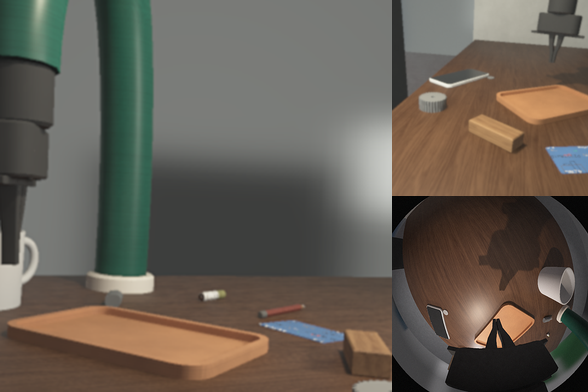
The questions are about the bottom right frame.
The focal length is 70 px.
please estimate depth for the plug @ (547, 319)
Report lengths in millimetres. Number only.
192

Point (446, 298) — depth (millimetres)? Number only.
179

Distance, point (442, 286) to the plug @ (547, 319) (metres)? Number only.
0.362

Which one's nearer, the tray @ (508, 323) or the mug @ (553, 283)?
mug

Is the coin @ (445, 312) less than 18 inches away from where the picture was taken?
Yep.

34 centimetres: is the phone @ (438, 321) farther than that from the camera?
Nope.

